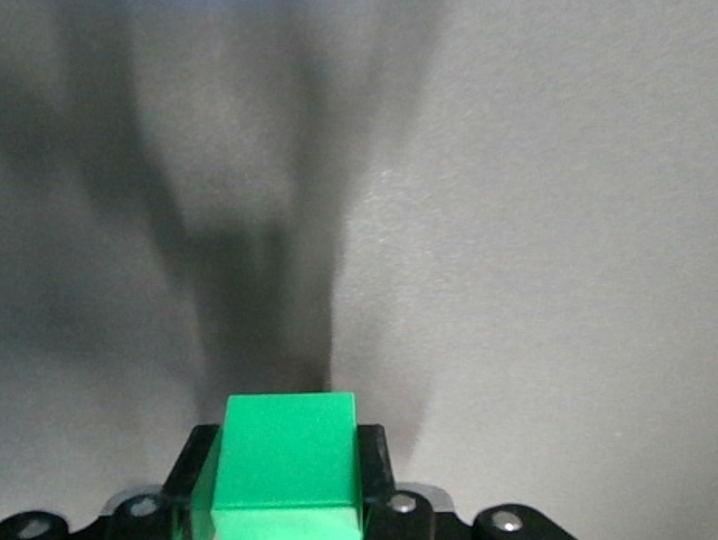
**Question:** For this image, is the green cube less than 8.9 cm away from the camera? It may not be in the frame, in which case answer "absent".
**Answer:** No.

